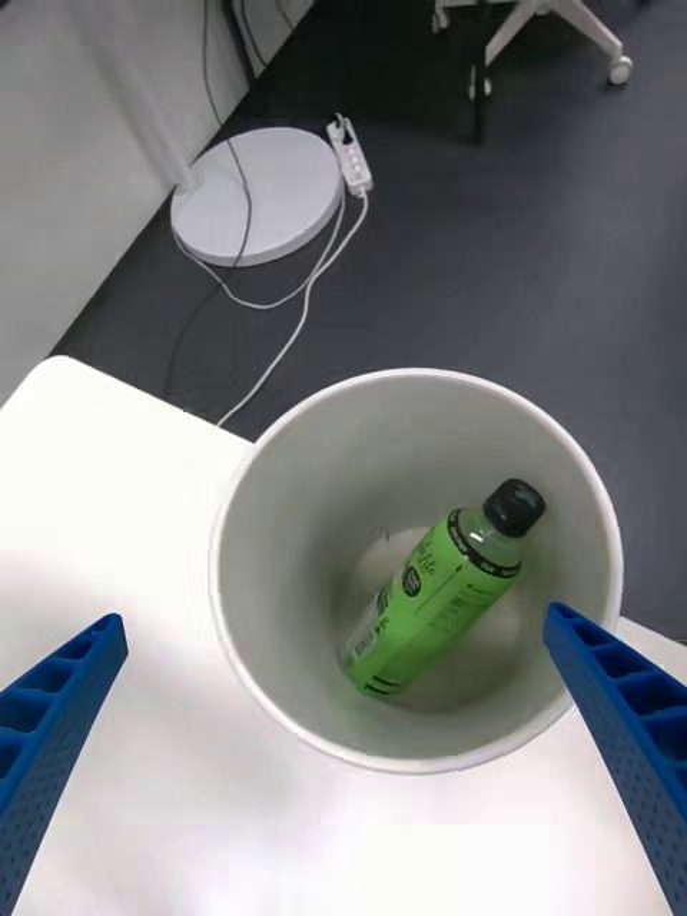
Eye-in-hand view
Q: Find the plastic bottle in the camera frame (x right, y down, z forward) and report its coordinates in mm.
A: (64, 84, 362)
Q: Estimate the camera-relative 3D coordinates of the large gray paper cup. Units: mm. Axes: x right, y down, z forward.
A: (-40, 15, 348)
